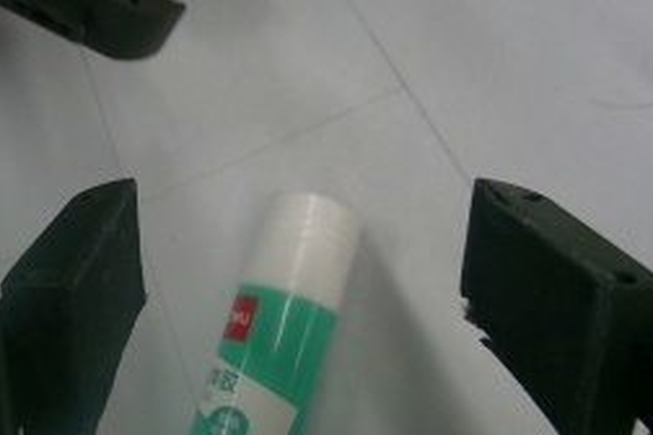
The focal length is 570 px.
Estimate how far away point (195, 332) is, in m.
0.153
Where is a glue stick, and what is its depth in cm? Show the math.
Pixel: (263, 374)
Edge pixels: (222, 339), (317, 367)
Apparent size = sqrt((317 - 222)^2 + (367 - 339)^2) = 99 px
True size ≈ 2.2 cm
Distance from the camera = focal length * true size / apparent size = 570 * 2.2 / 99 = 12.7 cm
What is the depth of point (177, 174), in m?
0.174
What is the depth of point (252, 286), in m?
0.130
